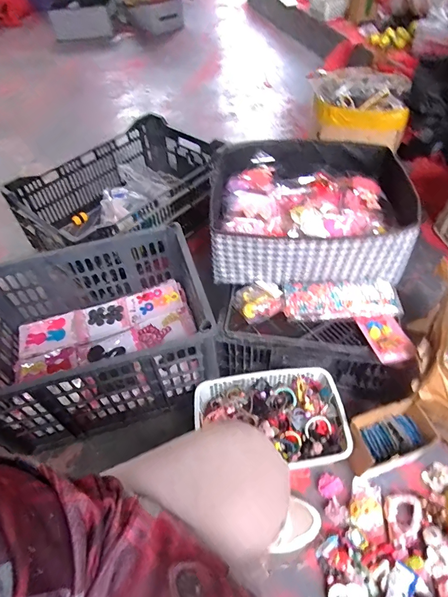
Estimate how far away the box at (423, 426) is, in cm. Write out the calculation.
Edge pixels: (349, 461), (433, 426)
Physical size: about 18.3 cm
Apparent size = sqrt((433 - 349)^2 + (461 - 426)^2) = 91 px
Focal length: about 370 px
Distance from the camera = focal length * physical size / apparent size = 370 * 18.3 / 91 = 74.4 cm
